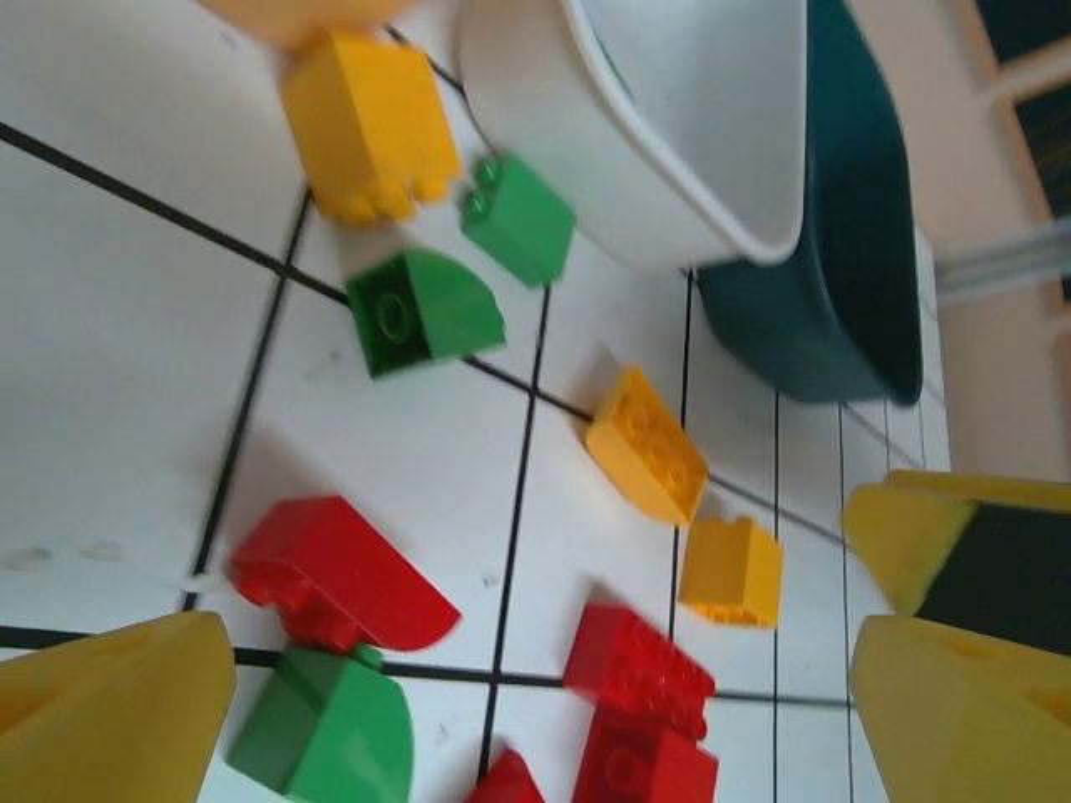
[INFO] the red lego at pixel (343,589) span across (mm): 46
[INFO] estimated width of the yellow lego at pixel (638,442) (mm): 36
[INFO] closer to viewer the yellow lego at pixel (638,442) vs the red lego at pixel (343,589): red lego
